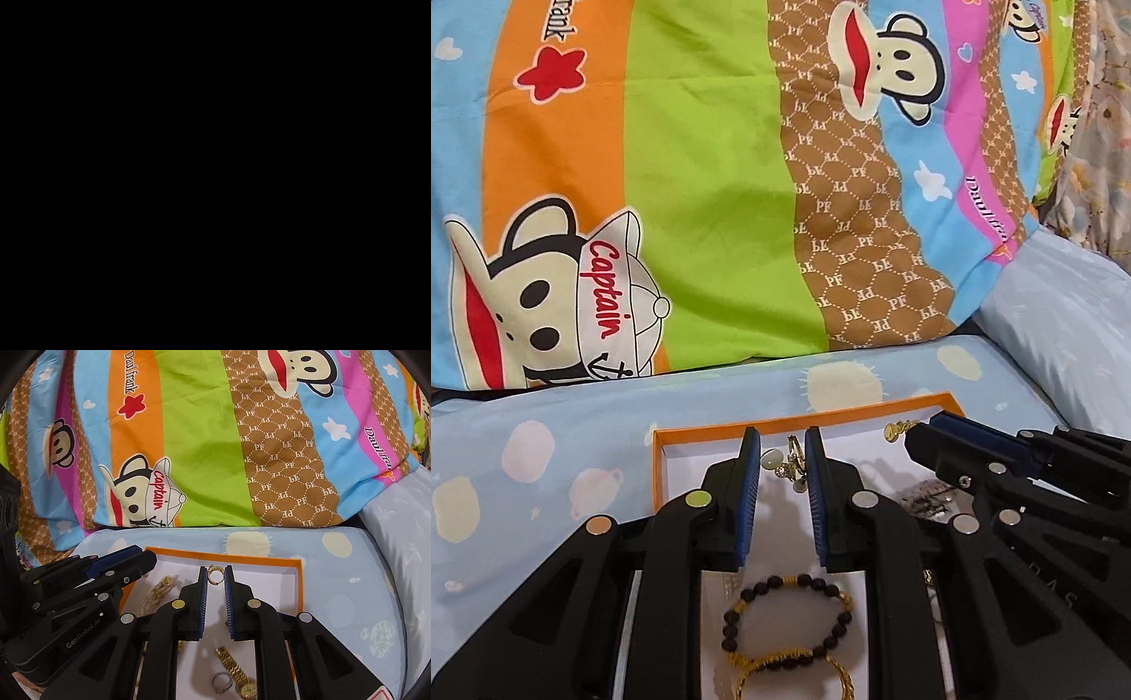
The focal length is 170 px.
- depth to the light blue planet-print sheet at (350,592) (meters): 0.146
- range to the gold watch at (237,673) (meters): 0.117
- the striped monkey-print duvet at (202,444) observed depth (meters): 0.269
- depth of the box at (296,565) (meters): 0.173
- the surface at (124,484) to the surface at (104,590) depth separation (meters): 0.225
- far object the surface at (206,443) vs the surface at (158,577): surface at (206,443)
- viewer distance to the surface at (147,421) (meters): 0.274
